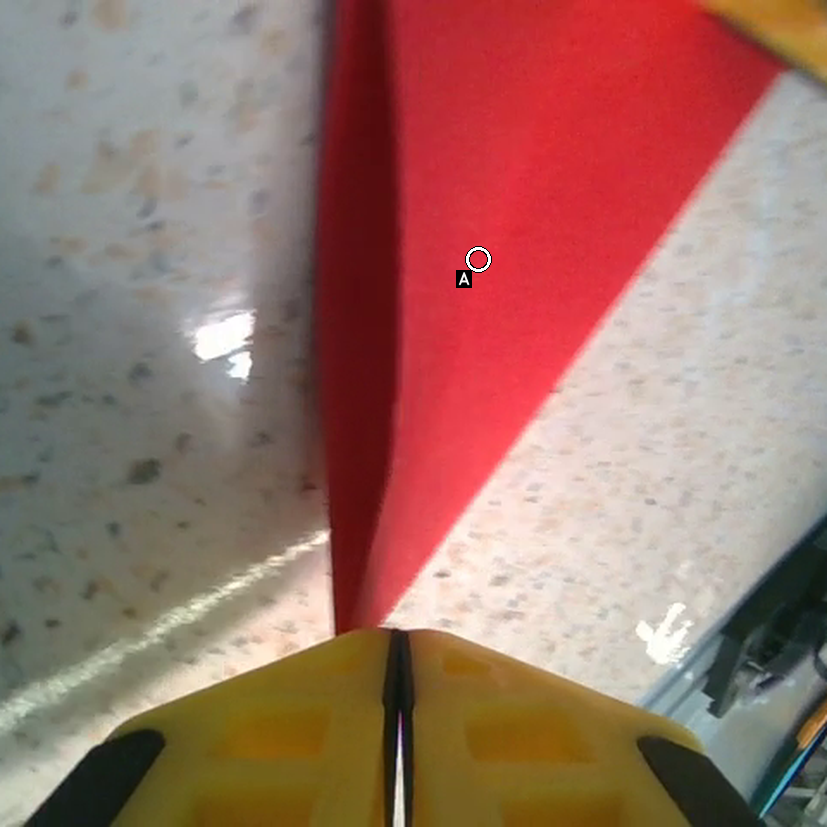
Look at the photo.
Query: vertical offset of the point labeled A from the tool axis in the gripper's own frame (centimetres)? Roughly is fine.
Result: up 5 cm
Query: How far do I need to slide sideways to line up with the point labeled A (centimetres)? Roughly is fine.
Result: right 1 cm
